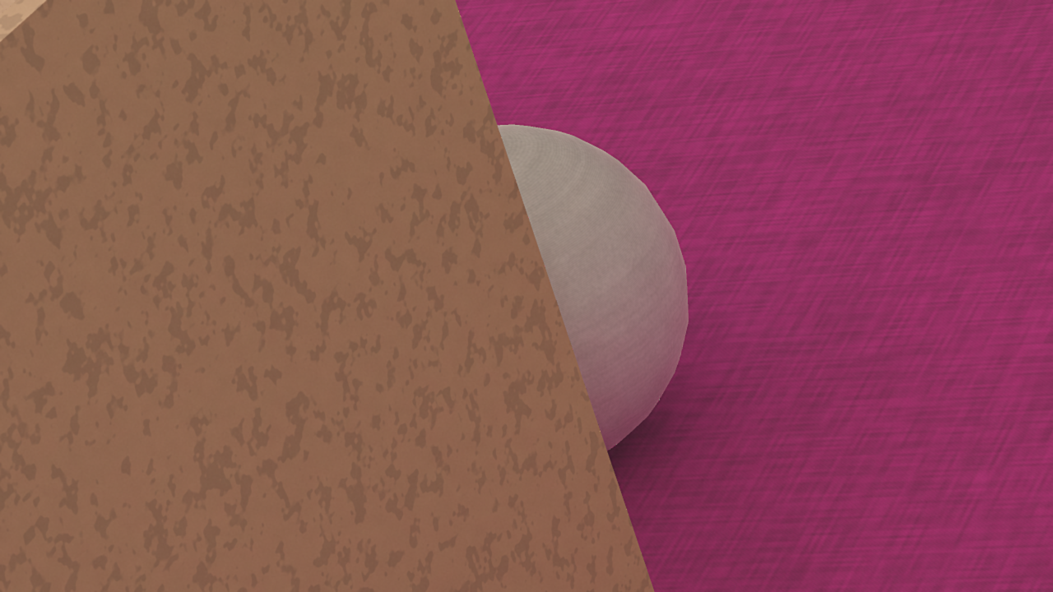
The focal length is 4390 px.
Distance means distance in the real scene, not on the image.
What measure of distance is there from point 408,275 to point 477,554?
4.5 cm

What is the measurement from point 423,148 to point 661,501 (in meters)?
0.228

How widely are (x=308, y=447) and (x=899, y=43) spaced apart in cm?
40.6

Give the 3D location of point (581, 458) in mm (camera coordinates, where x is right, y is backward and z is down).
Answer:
(8, -664, 25)

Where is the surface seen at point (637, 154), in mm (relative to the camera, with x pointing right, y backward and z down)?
(25, -978, -31)

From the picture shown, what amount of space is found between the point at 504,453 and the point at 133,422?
88mm

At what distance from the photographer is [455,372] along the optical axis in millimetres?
636

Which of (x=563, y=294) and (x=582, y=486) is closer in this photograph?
(x=582, y=486)

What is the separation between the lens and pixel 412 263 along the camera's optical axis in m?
0.626

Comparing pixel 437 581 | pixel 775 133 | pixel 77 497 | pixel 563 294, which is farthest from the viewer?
pixel 775 133

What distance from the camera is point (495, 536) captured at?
645mm

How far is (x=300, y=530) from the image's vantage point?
60.5cm

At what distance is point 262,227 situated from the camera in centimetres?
59.6

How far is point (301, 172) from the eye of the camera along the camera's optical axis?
604mm

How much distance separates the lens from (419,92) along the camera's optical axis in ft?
2.059

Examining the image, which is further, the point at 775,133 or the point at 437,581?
the point at 775,133

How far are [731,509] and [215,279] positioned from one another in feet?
0.863

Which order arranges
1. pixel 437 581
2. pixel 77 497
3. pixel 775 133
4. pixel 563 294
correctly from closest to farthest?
1. pixel 77 497
2. pixel 437 581
3. pixel 563 294
4. pixel 775 133

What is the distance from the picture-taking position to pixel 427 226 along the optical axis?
0.629 meters

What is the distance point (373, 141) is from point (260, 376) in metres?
0.042

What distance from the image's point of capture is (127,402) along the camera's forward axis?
572 mm

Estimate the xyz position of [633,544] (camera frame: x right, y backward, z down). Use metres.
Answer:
(0.016, -0.677, 0.038)
